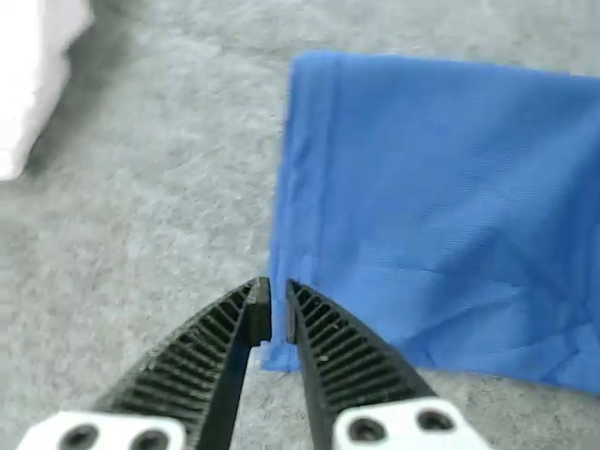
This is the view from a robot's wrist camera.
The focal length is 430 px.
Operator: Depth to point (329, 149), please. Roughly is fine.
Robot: 21 centimeters.
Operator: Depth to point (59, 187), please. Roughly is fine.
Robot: 23 centimeters.
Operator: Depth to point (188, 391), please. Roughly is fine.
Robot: 8 centimeters.
